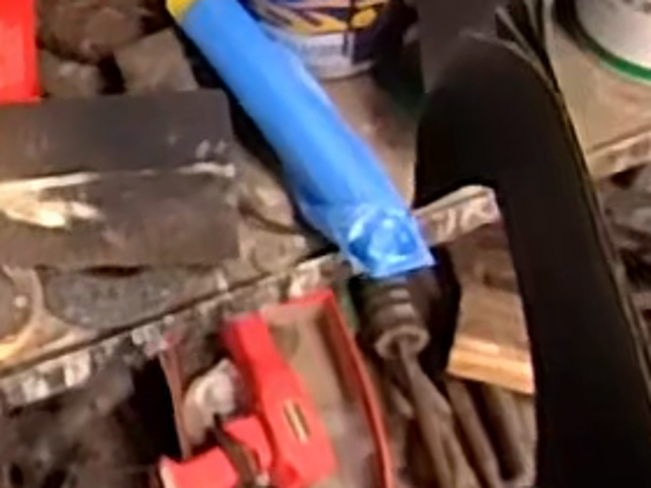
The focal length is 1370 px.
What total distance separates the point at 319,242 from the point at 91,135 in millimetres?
144

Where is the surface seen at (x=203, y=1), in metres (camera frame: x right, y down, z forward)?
(-0.071, -0.142, 0.793)

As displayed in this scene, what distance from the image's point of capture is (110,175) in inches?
29.89

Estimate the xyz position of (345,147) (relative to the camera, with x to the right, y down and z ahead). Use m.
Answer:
(0.011, -0.054, 0.773)

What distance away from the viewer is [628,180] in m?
1.238

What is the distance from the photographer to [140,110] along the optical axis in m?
0.781

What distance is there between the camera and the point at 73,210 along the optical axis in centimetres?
74.7

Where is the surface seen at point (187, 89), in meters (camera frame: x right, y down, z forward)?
(-0.081, -0.090, 0.792)

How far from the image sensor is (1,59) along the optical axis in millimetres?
805

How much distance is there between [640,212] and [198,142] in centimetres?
58.2

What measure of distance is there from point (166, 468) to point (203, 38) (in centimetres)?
38.3

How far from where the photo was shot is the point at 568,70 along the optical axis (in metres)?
0.857

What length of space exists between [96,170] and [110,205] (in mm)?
25

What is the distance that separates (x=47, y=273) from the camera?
727mm

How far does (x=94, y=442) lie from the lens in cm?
118.3

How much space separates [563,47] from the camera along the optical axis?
2.830ft
